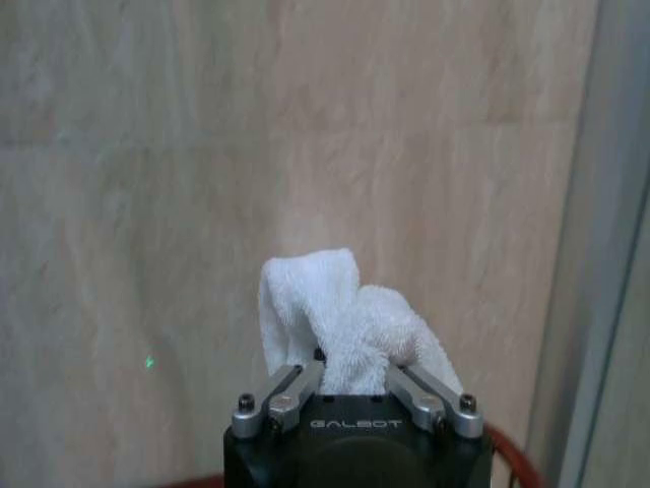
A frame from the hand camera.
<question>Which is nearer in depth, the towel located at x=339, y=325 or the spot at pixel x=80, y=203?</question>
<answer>towel located at x=339, y=325</answer>
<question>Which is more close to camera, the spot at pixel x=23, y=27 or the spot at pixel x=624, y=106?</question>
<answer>spot at pixel x=23, y=27</answer>
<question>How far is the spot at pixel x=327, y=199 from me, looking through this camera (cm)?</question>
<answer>24.8</answer>
